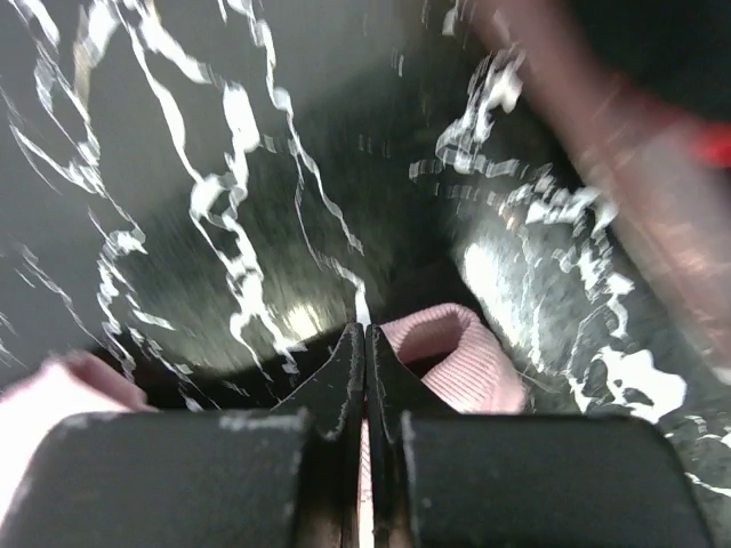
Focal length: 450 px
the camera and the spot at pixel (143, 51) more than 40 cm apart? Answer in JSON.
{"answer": false}

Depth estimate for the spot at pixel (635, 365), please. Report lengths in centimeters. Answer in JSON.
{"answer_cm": 17.8}

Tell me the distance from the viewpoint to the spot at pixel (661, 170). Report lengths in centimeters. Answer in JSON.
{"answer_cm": 16.0}

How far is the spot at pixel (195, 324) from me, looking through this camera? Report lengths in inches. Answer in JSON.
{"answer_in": 7.8}

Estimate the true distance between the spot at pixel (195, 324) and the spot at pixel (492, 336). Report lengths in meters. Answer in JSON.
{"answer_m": 0.128}

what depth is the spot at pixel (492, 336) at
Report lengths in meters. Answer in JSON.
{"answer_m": 0.179}

